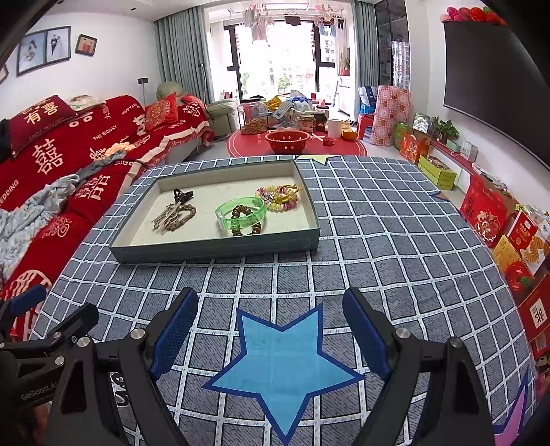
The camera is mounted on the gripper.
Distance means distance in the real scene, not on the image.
If I drew a straight line from the spot at x=214, y=176 to the spot at x=389, y=314, how long would it be?
A string stretched from the spot at x=214, y=176 to the spot at x=389, y=314 would measure 0.373 m.
does the spot at x=214, y=176 sit closer to the lens than the spot at x=197, y=348 does
no
How far is the spot at x=331, y=387 from the spot at x=140, y=269?
The estimated distance from the spot at x=140, y=269 to the spot at x=331, y=387 is 0.268 m.
Estimate the camera's range to the spot at x=140, y=269.
In this image, the depth of the spot at x=140, y=269 is roughly 0.251 m.
